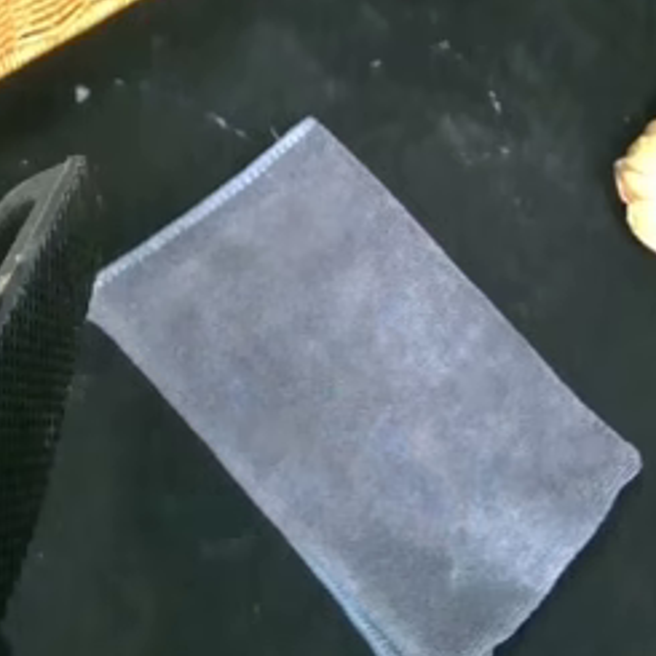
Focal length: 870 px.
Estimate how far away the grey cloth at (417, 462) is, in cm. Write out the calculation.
Physical span ≈ 17.8 cm
Endpoints: (185, 217), (545, 596)
Apparent span = √((545 − 185)² + (596 − 217)²) = 523 px
Depth = focal length × physical span ÷ apparent span = 870 × 17.8 ÷ 523 = 29.6 cm
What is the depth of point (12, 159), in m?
0.32
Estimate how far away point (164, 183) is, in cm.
33.0
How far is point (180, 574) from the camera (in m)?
0.27
